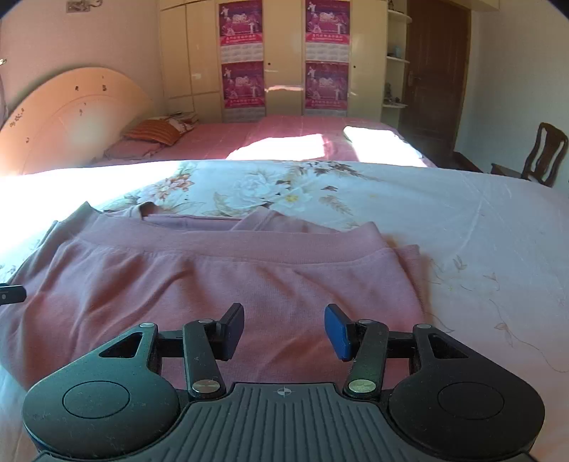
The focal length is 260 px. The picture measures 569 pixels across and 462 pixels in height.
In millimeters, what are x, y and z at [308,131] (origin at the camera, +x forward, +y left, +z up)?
(1463, -138, 671)

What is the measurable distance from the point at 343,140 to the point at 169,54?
1.93 meters

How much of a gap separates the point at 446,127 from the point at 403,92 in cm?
72.4

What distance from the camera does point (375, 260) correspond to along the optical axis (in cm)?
24.3

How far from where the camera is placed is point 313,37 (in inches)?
69.86

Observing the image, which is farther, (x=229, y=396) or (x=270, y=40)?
(x=270, y=40)

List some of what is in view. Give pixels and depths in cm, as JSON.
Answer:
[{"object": "floral bedsheet", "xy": [462, 231], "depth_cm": 29.2}, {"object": "wardrobe", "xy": [284, 60], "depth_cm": 193.8}]

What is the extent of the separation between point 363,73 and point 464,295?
8.002 feet

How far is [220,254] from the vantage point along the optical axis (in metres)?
0.27

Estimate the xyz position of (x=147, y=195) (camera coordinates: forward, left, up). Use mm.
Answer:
(386, 224, 81)

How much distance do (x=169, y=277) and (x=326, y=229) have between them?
0.17 m

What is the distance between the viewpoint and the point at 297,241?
278 millimetres

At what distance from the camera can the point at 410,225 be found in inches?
12.03

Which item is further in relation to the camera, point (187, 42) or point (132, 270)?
point (187, 42)

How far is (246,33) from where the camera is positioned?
1.76 meters

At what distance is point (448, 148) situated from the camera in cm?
271.5

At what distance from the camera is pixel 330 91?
2.10 metres

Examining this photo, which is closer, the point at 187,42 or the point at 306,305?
the point at 306,305
